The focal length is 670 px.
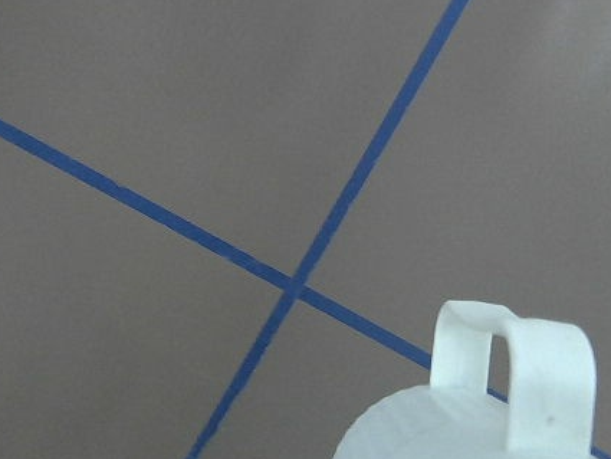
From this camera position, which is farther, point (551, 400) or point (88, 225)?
point (88, 225)

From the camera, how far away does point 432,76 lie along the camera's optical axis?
43.9cm

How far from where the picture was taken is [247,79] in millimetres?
431

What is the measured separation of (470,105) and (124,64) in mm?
223

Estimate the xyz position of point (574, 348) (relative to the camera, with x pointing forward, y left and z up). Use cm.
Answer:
(16.1, -6.5, -2.9)

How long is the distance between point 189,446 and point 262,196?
177mm

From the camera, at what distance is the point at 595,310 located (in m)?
0.460

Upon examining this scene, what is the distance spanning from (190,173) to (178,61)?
7.0cm

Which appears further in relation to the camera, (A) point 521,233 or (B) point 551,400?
(A) point 521,233

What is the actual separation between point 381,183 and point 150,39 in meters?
0.173

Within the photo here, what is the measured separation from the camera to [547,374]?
15.7cm

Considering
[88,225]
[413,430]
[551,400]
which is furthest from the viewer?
[88,225]

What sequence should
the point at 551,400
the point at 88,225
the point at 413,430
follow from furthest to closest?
the point at 88,225 → the point at 413,430 → the point at 551,400

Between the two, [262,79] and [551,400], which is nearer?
[551,400]

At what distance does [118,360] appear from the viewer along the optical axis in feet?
1.441

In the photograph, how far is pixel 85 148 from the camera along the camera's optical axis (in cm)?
42.7

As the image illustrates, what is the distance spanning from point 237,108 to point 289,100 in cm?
3.4

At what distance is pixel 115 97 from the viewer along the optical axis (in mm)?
426

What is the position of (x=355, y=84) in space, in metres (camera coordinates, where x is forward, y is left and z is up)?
(0.436, -0.032, 0.093)

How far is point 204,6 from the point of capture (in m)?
0.425

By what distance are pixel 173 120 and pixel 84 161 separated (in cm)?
6.2

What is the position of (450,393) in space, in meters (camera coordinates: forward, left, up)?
(0.220, -0.048, -0.054)

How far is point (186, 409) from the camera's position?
0.445 meters
